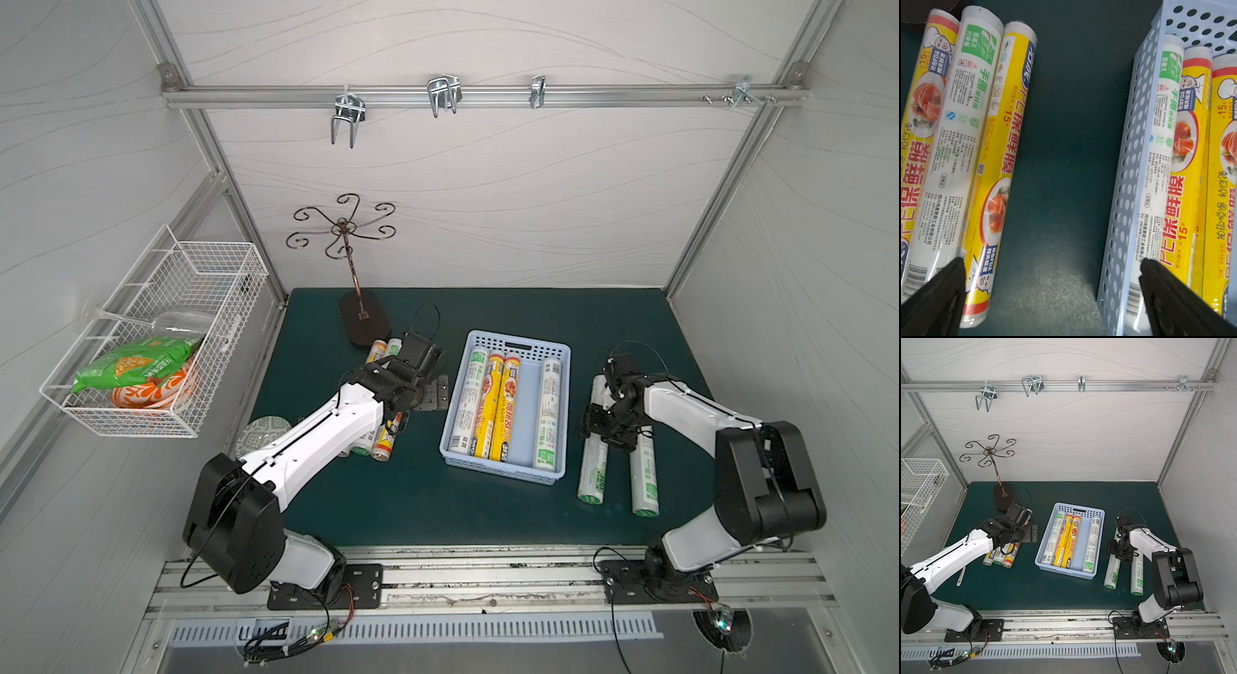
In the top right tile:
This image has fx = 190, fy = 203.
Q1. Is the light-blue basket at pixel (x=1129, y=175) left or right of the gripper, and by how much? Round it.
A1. 7 centimeters right.

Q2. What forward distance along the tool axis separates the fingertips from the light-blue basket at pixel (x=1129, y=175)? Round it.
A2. 10 centimeters.

